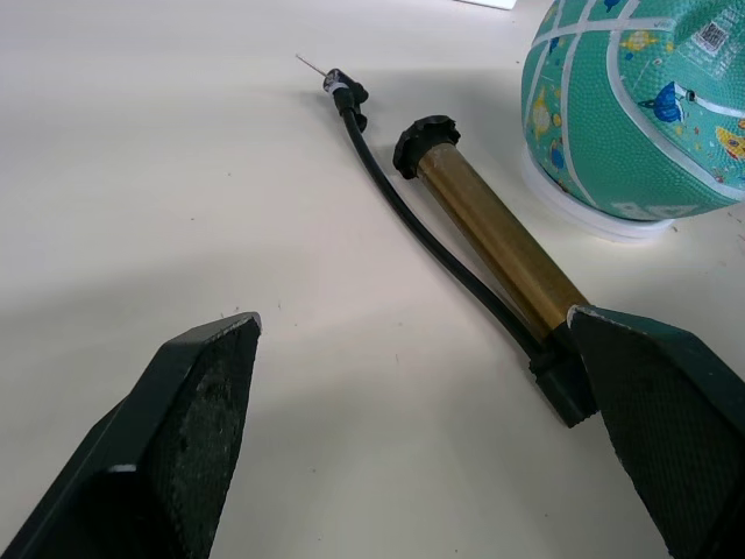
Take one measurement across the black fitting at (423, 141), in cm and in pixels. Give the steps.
True size ≈ 4.2 cm
Opposite edges: (395, 164), (452, 120)
Size in pixels = √((452 − 395)² + (164 − 120)²) = 72 px
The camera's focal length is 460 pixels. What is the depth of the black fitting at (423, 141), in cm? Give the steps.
Distance = focal length × true size / size in pixels = 460 × 4.2 / 72 = 26.8 cm
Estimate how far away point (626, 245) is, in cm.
29.0
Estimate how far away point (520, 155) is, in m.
0.326
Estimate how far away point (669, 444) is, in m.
0.070
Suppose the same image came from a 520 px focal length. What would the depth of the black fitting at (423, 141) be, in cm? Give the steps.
Distance = focal length × true size / size in pixels = 520 × 4.2 / 72 = 30.3 cm
